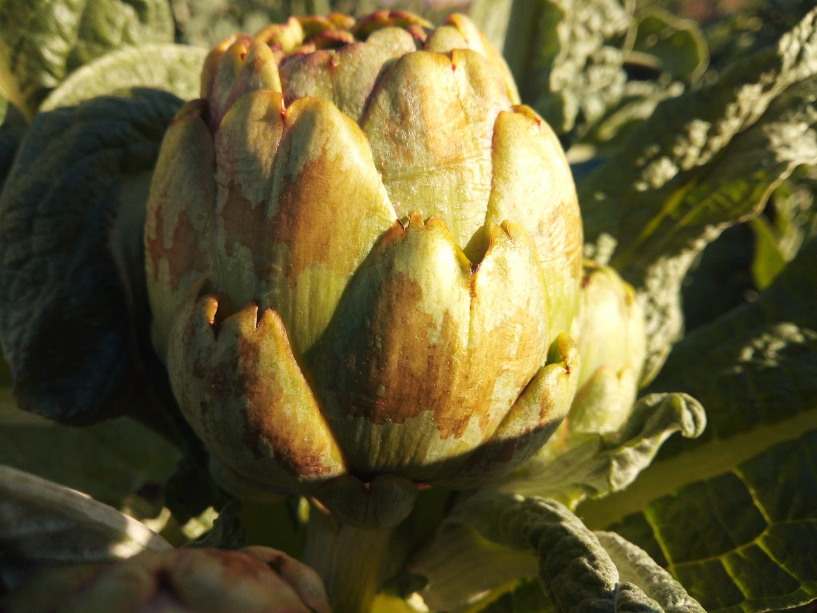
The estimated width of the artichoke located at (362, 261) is 8.5 centimetres.
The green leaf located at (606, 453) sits 26.2 centimetres from the camera.
